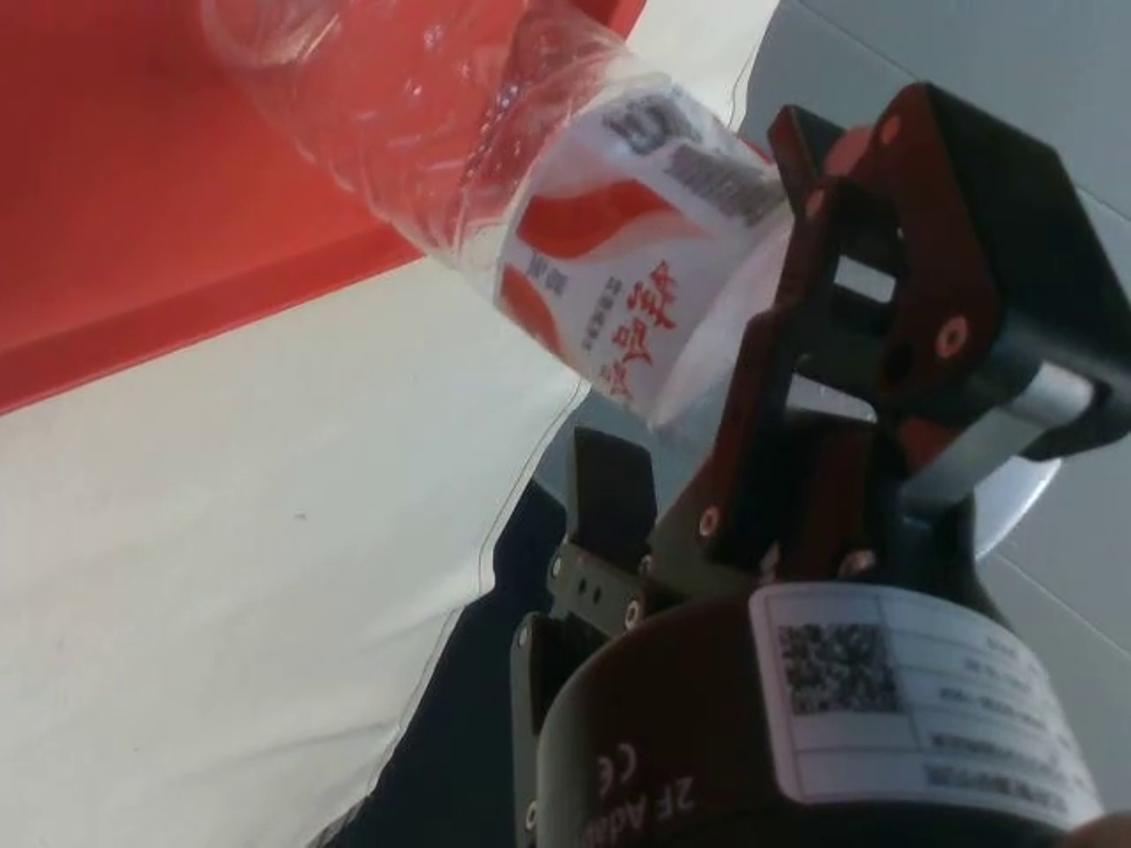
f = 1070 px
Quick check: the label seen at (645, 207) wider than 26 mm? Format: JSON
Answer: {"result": true}
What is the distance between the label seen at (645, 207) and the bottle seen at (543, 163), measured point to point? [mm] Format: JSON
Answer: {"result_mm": 26}
